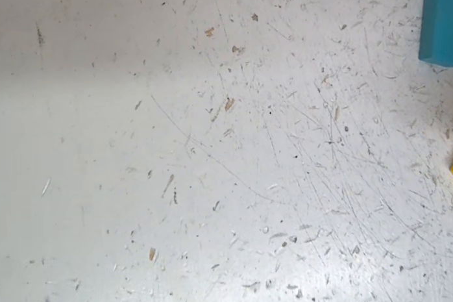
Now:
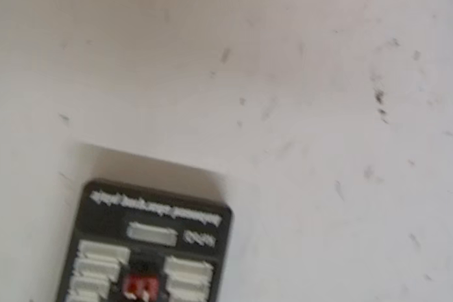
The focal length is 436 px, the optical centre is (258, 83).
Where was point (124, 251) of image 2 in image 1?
out of view
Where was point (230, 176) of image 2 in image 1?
out of view
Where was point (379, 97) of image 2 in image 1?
out of view
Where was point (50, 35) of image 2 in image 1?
out of view
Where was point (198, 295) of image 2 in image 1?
out of view
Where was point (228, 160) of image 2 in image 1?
out of view
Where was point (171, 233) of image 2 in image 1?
out of view
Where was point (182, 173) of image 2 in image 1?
out of view
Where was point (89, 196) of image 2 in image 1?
out of view
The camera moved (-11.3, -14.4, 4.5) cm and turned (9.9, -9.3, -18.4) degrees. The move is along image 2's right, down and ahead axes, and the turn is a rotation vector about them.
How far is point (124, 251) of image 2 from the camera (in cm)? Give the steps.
Match in image 1: out of view, so can't triangulate
Estimated depth ≈ 18.8 cm
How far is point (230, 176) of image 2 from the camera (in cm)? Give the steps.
Match in image 1: out of view, so can't triangulate
Estimated depth ≈ 21.9 cm
